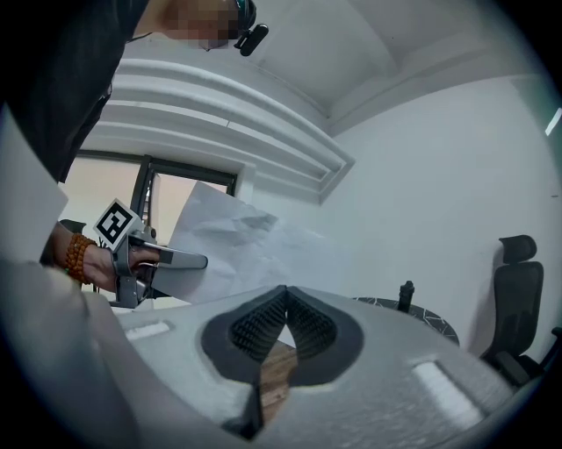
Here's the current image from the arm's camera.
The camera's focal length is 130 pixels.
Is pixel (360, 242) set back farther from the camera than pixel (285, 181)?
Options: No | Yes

No

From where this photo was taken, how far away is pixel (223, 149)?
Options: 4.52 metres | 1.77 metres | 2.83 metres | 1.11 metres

1.11 metres

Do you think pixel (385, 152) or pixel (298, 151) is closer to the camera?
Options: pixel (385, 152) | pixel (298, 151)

pixel (385, 152)

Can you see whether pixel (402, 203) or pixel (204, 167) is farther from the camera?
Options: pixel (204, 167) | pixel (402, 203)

pixel (204, 167)

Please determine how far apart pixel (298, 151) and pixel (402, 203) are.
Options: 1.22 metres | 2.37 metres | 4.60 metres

1.22 metres

